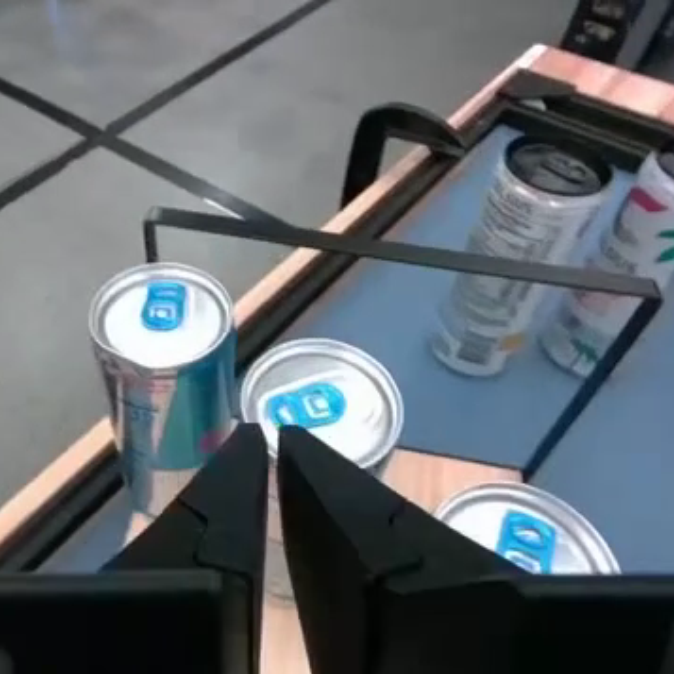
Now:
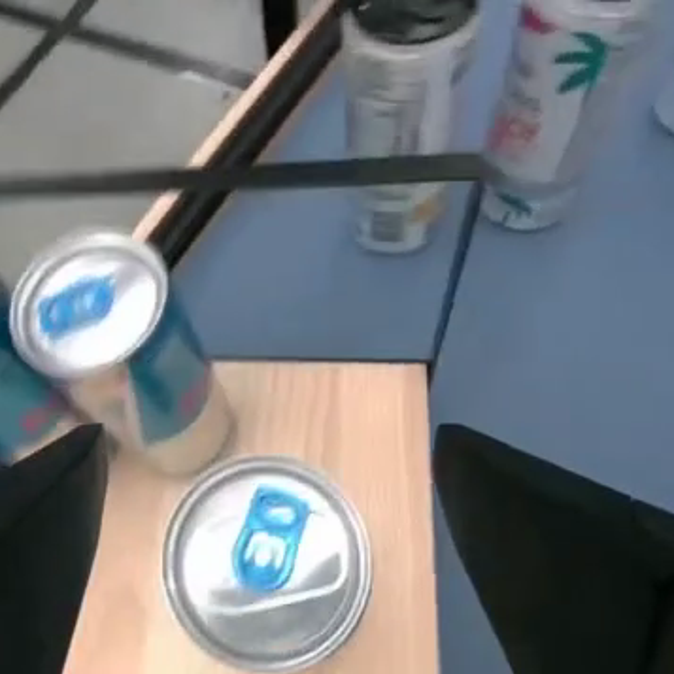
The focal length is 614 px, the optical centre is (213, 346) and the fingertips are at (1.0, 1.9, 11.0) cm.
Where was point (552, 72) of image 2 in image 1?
[654, 244]
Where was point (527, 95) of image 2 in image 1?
[625, 259]
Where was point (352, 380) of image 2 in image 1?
[451, 471]
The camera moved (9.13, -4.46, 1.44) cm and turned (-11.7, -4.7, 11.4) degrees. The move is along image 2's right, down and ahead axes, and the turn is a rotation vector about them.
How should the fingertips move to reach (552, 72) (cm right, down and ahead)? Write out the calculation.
In image 1: (654, 244)
Lens distortion: small
Corrected for the turn = (654, 244) rotated by (11.7, 4.7, -11.4) degrees = (726, -9)
Parallax in x = 726 − 552 = 174 px
Pixels from centre = 726 − 213 = 513 px
Depth = (focal length × move right − pixels from centre × move ahead) ÷ parallax = (614 × 9.13 − 513 × 1.44) ÷ 174 = (5605.82 − 738.72) ÷ 174 = 4867.1 ÷ 174 = 28.0 cm
Right of the camera ≈ 15.6 cm
Down from the camera ≈ -12.7 cm
From the fingertips = (right, down, depth) − fingertips = (15.6, -12.7, 28.0) − (1.0, 1.9, 11.0) = (14.6, -14.6, 17.0) cm
Between the fingers? no
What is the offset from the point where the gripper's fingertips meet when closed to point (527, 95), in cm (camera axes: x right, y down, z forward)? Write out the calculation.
In image 1: (625, 259)
Lens distortion: small
Corrected for the turn = (625, 259) rotated by (11.7, 4.7, -11.4) degrees = (692, 17)
Parallax in x = 692 − 527 = 165 px
Pixels from centre = 692 − 213 = 479 px
Depth = (focal length × move right − pixels from centre × move ahead) ÷ parallax = (614 × 9.13 − 479 × 1.44) ÷ 165 = (5605.82 − 689.76) ÷ 165 = 4916.06 ÷ 165 = 29.8 cm
Right of the camera ≈ 15.4 cm
Down from the camera ≈ -12.3 cm
From the fingertips = (right, down, depth) − fingertips = (15.4, -12.3, 29.8) − (1.0, 1.9, 11.0) = (14.4, -14.2, 18.8) cm
Between the fingers? no
